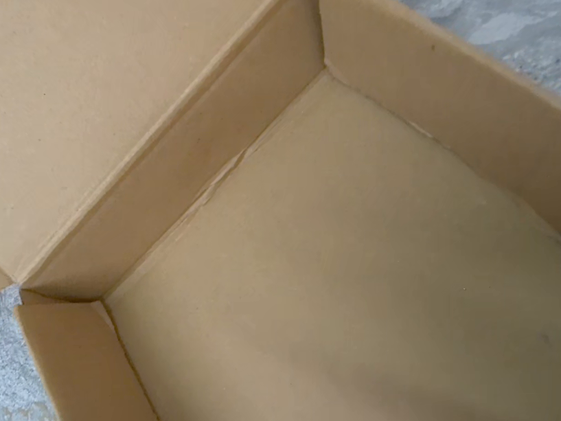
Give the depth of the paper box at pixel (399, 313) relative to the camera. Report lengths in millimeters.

It's roughly 172 millimeters from the lens.

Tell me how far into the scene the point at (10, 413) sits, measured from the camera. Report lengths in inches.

The point at (10, 413) sits about 8.1 inches away.

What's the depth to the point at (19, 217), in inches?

It's about 5.6 inches away.

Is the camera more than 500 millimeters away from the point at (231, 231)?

No.

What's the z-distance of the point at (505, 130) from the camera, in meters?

Close to 0.145 meters.

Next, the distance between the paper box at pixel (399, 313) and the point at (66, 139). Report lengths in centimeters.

Roughly 12.5 centimeters in a straight line.

